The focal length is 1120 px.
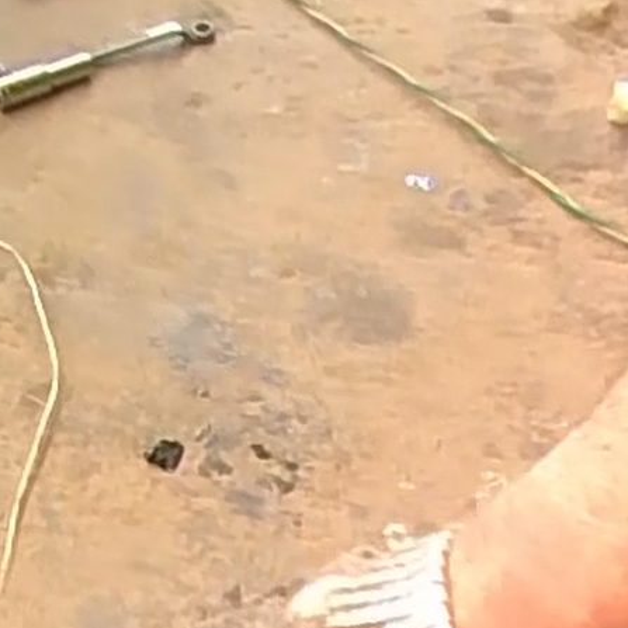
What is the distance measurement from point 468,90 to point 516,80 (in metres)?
0.044

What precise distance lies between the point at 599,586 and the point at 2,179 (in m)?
0.542

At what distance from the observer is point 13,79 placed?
0.782 m

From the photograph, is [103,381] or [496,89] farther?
[496,89]

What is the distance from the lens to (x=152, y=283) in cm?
68.1

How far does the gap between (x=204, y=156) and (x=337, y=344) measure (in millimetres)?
198

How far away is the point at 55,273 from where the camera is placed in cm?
67.5

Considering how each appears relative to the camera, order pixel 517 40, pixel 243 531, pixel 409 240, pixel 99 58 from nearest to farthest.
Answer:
1. pixel 243 531
2. pixel 409 240
3. pixel 99 58
4. pixel 517 40

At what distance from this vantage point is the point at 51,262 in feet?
2.237

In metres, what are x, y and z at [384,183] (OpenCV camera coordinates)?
(0.049, -0.092, 0.777)

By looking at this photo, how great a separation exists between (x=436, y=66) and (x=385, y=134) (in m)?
0.100

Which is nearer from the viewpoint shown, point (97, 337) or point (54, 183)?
point (97, 337)

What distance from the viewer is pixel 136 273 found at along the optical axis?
686 mm

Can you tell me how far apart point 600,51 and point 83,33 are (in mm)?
433

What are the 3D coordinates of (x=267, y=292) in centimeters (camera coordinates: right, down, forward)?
(-2.8, -1.3, 68.3)

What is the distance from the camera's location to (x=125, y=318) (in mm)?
655

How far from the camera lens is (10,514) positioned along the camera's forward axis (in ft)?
1.824

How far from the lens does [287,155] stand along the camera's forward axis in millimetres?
795

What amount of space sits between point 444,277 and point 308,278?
0.087 m

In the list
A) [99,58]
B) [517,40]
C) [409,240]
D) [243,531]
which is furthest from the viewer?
[517,40]

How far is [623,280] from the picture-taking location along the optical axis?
729mm

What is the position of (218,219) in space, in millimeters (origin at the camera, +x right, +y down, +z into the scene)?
(-62, -61, 727)

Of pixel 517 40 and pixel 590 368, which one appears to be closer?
pixel 590 368
